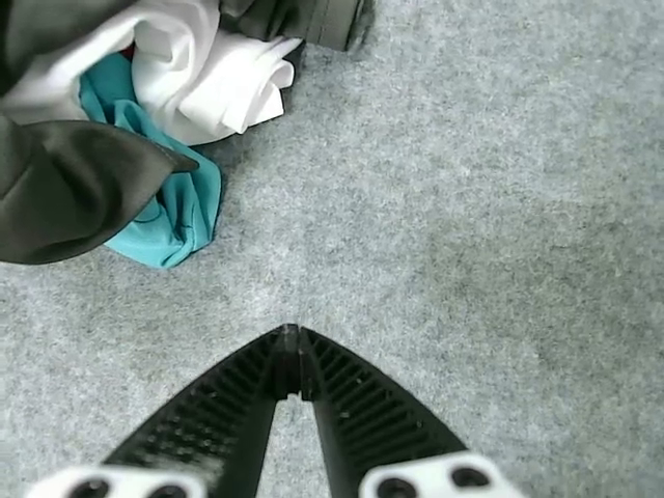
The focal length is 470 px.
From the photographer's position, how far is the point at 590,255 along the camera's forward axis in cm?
18.5

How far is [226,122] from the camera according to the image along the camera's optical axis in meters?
0.208

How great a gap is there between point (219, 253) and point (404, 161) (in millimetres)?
93

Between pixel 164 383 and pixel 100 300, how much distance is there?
5.2 centimetres

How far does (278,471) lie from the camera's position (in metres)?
0.202

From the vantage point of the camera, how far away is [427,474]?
0.243 ft

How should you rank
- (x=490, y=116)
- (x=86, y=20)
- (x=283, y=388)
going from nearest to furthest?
(x=283, y=388) → (x=86, y=20) → (x=490, y=116)

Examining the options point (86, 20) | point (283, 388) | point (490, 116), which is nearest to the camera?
point (283, 388)

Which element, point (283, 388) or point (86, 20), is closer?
point (283, 388)

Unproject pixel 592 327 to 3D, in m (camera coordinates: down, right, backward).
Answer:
(0.032, 0.105, -0.183)

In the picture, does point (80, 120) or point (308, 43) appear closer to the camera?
point (80, 120)

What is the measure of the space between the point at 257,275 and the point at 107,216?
0.067 meters

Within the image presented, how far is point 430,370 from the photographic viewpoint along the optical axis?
19.4cm

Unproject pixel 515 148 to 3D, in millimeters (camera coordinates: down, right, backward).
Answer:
(-40, 80, -195)

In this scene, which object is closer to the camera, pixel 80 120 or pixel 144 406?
pixel 80 120

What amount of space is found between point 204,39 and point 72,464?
0.202m

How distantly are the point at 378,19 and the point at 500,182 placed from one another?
0.296ft

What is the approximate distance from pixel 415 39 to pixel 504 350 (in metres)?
0.136

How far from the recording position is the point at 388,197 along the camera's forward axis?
0.667 ft

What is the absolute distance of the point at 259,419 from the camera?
0.335 feet

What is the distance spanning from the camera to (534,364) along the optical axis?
0.609ft

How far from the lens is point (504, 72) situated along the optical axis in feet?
0.649

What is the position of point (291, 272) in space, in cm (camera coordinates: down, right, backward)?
(1.2, -1.3, -20.9)
